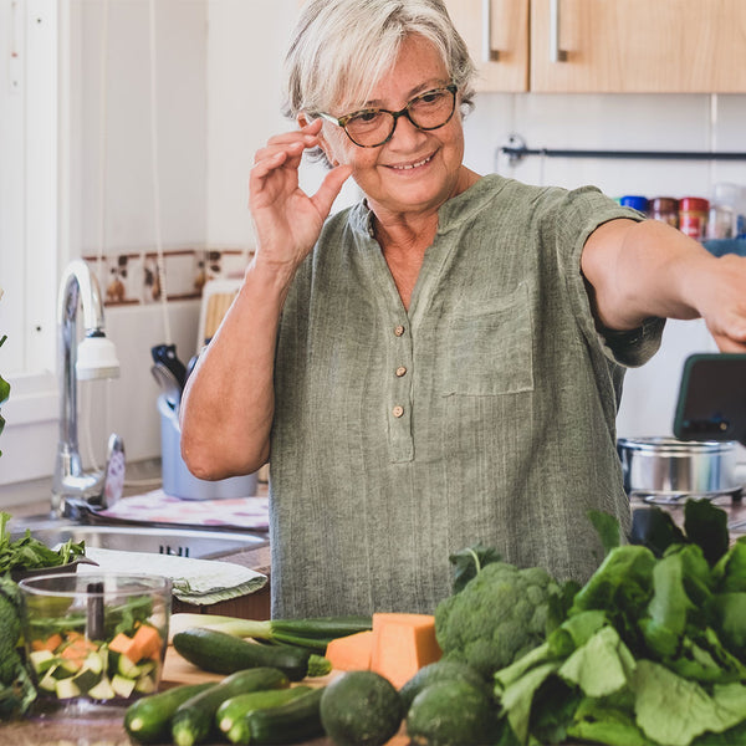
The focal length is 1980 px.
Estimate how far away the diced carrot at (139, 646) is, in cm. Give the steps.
Edges: (108, 645), (163, 645)
Real size ≈ 5.1 cm
Size in the image = 163 - 108 = 55 px
Depth = focal length * real size / size in the image = 1980 * 5.1 / 55 = 183.6 cm
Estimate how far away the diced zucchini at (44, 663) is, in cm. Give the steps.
Edges: (33, 667), (53, 654)
Real size ≈ 2.3 cm
Size in the image = sqrt((53 - 33)^2 + (667 - 654)^2) = 24 px
Depth = focal length * real size / size in the image = 1980 * 2.3 / 24 = 189.8 cm
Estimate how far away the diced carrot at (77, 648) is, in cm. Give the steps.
Edges: (63, 648), (97, 648)
Real size ≈ 3.2 cm
Size in the image = 97 - 63 = 34 px
Depth = focal length * real size / size in the image = 1980 * 3.2 / 34 = 186.4 cm
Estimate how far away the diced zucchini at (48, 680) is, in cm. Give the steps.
Edges: (53, 665), (50, 692)
Real size ≈ 2.5 cm
Size in the image = sqrt((53 - 50)^2 + (692 - 665)^2) = 27 px
Depth = focal length * real size / size in the image = 1980 * 2.5 / 27 = 183.3 cm
